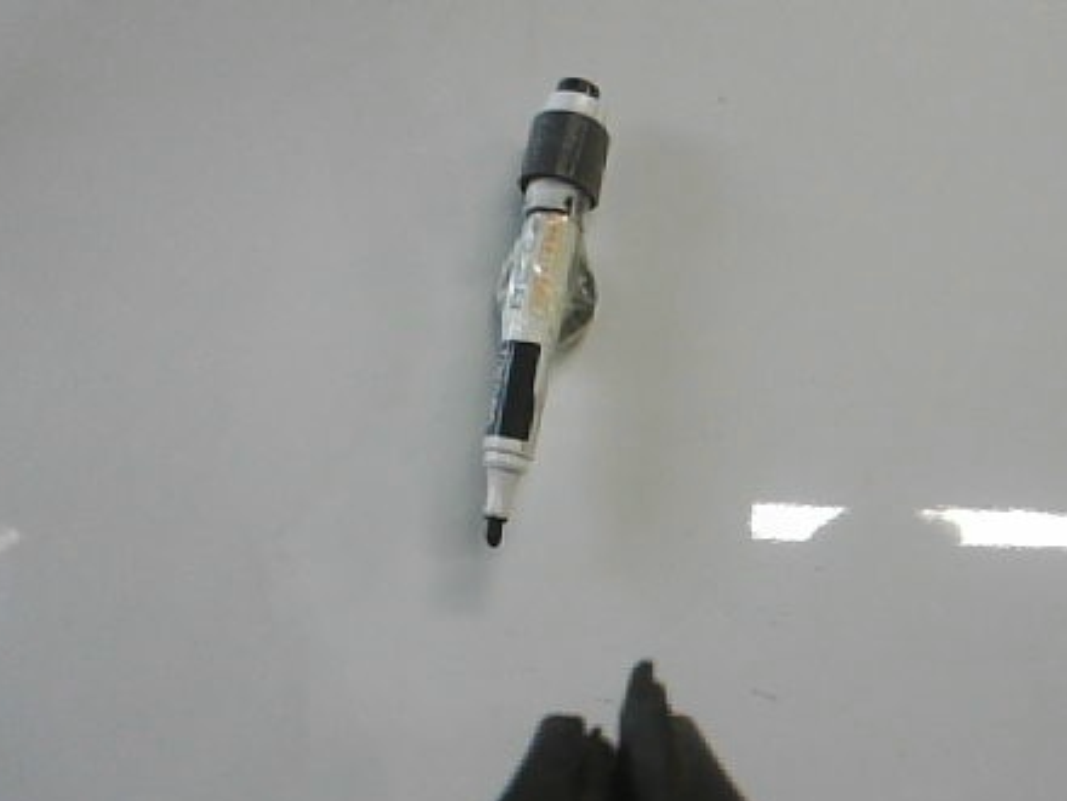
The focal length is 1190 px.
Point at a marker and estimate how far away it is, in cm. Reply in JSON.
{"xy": [537, 302], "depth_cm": 34.2}
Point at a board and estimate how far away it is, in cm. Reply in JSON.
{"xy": [1058, 243], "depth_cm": 36.0}
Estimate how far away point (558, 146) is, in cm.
34.2
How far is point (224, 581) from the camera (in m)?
0.364
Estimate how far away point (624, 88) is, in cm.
37.4
